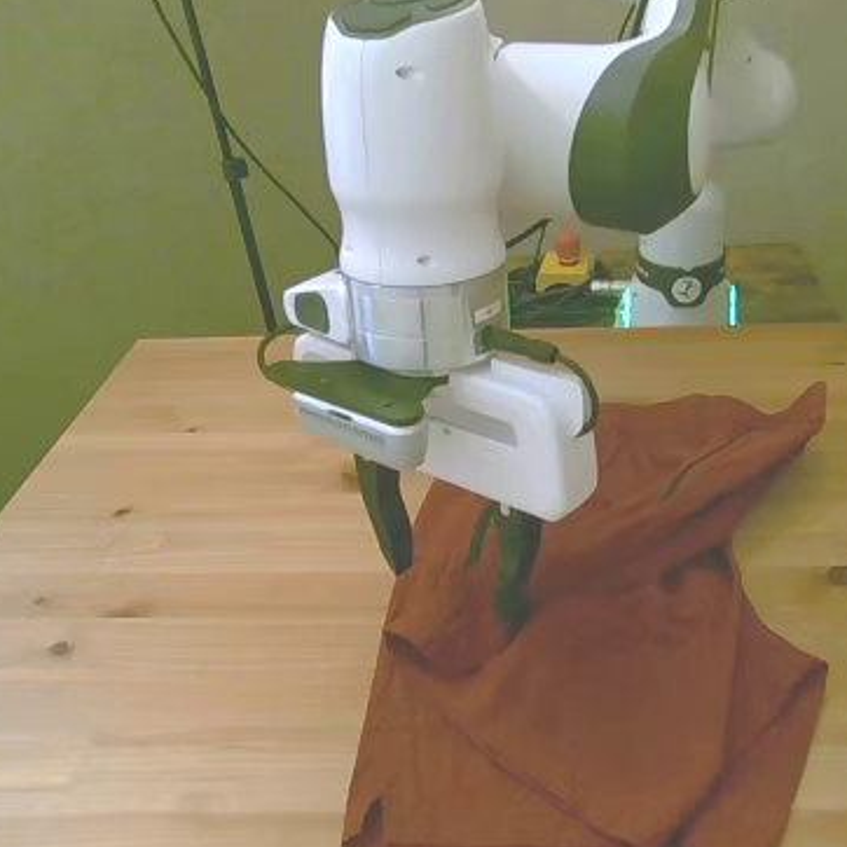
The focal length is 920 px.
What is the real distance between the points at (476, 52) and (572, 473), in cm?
21.0
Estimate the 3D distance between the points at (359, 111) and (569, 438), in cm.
18.7
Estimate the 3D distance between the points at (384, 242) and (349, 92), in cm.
7.0
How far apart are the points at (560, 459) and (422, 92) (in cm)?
18.8
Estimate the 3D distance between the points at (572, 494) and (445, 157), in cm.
18.2
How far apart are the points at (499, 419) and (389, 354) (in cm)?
6.6
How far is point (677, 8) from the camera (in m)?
0.513
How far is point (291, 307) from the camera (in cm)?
52.4
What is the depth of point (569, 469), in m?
0.477
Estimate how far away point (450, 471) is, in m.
0.516
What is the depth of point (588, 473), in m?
0.493
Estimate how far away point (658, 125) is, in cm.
45.9
